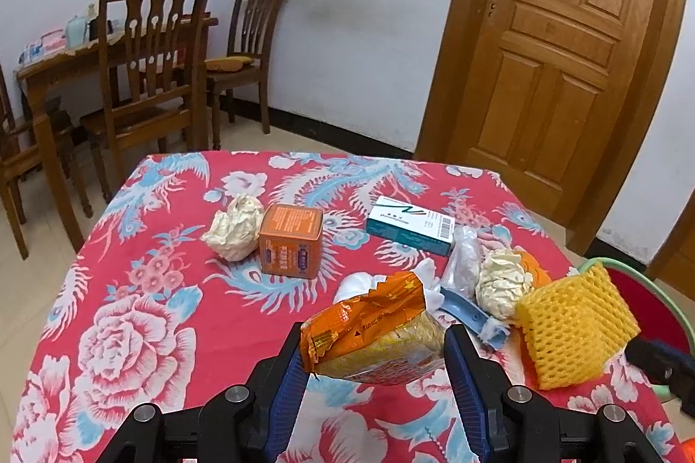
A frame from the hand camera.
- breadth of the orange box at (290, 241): 5.1 cm
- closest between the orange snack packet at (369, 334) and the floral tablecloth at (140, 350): the orange snack packet
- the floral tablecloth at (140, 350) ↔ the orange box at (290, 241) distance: 14.9 cm
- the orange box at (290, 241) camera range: 25.1 cm
